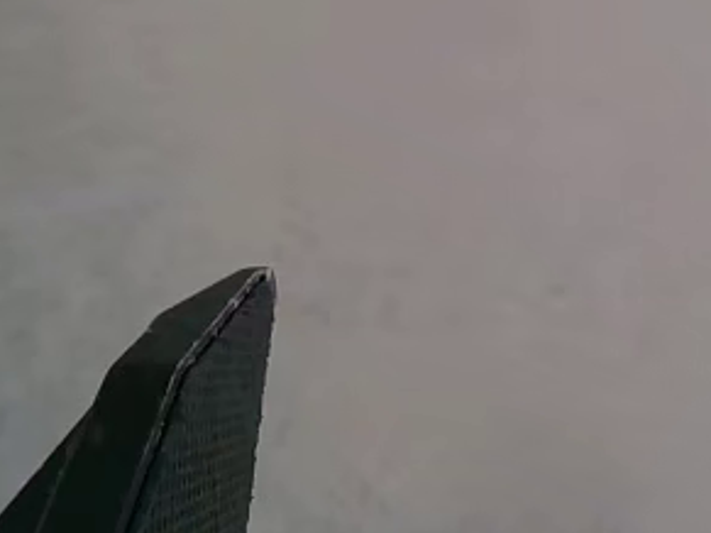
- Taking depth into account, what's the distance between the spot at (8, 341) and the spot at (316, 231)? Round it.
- About 6 cm.
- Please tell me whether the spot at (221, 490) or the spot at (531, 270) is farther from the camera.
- The spot at (531, 270).
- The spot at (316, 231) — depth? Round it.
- About 20 cm.
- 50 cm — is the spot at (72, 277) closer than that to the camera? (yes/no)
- Yes.
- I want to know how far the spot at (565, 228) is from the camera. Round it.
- About 20 cm.
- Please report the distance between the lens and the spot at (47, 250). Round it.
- About 21 cm.
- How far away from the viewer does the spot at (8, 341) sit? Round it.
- About 19 cm.
